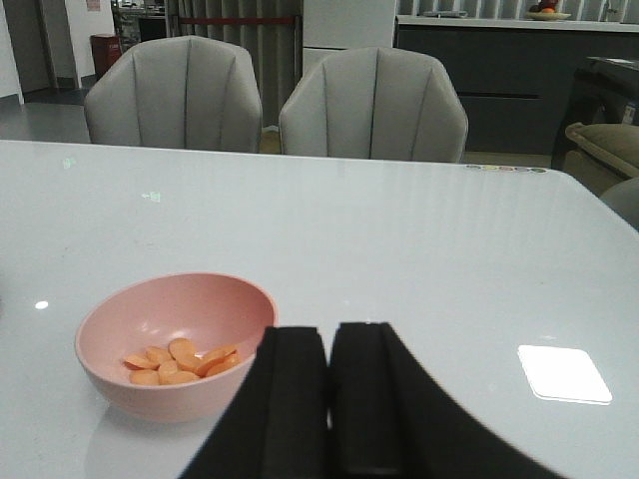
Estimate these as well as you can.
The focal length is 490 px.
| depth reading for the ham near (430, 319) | Can't see any ham |
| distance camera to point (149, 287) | 39 cm |
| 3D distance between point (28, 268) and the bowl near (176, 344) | 23 cm |
